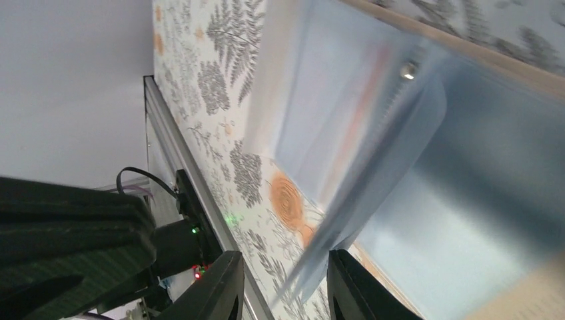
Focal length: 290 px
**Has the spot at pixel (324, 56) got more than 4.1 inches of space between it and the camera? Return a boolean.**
true

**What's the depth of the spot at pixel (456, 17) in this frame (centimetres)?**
About 9.3 centimetres from the camera.

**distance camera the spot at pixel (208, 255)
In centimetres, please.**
It's roughly 35.0 centimetres from the lens.

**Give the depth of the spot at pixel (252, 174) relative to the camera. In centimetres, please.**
The camera is 23.9 centimetres from the spot at pixel (252, 174).

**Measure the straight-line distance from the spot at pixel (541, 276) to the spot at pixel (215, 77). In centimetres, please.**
Roughly 25.0 centimetres in a straight line.

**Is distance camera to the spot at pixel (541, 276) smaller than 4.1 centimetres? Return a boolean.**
false

